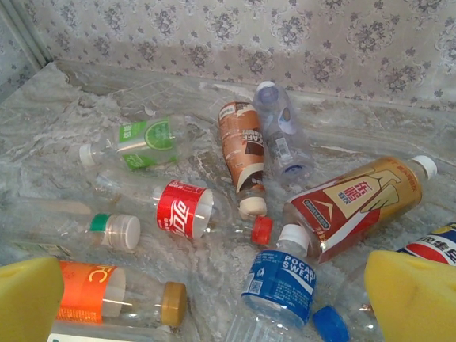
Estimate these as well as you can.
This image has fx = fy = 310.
A robot ignoring depth compares the image sizes of the blue-labelled bottle @ 273,309 and the white-labelled bottle @ 285,139. Would it underestimate or overestimate the true size of the blue-labelled bottle @ 273,309 relative to the white-labelled bottle @ 285,139?
Answer:
overestimate
Moving straight from the camera at a steady speed, which of the blue-labelled bottle @ 273,309 or the white-labelled bottle @ 285,139 would be reached sooner?
Answer:
the blue-labelled bottle
Sharing only one half of the picture, right or left, which half would mostly show the white-capped bottle @ 141,144?
Answer:
left
Which side of the blue-labelled bottle @ 273,309, right or left from the camera's view, is farther from the white-capped bottle @ 141,144 for a hand to reach in?
Answer:
right
